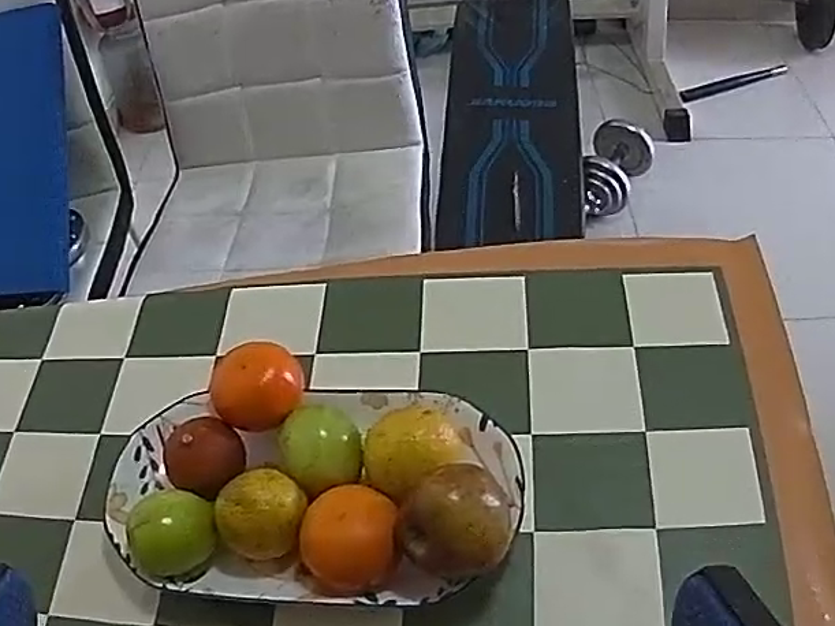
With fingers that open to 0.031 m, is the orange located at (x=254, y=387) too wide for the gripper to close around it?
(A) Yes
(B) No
(A) Yes
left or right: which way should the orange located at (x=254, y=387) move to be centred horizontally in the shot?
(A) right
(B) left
(A) right
